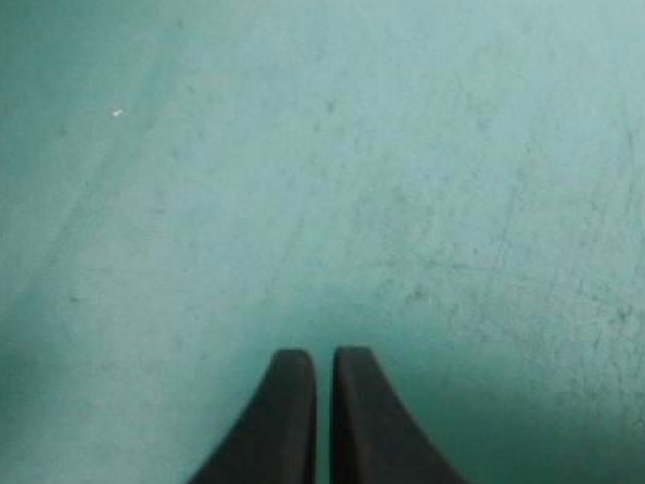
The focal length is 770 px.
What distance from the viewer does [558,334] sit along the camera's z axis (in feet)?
1.016

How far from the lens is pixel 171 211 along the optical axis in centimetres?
24.2

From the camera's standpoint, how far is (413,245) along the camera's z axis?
0.927 ft

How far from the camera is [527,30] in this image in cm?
32.2

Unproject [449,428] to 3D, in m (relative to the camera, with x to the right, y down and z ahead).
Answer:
(0.045, 0.067, 0.280)

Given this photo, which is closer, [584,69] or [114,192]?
[114,192]

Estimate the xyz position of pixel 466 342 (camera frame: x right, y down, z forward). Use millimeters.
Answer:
(53, 37, 288)

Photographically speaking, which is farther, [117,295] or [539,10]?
[539,10]

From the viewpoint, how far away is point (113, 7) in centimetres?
24.0

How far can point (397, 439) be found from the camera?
0.090 metres

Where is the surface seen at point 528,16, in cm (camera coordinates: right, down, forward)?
(8.7, -9.6, 32.4)

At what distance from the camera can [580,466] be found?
307 mm

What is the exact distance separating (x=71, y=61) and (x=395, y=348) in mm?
143

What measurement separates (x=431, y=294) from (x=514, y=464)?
0.071 m

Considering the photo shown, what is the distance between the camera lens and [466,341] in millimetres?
288

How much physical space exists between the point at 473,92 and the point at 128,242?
150 mm

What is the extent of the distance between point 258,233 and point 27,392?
0.084 meters

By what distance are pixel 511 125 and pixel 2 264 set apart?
198 millimetres

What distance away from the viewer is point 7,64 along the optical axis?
22.3cm

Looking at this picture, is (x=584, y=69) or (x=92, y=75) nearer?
(x=92, y=75)

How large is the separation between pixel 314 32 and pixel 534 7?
110mm
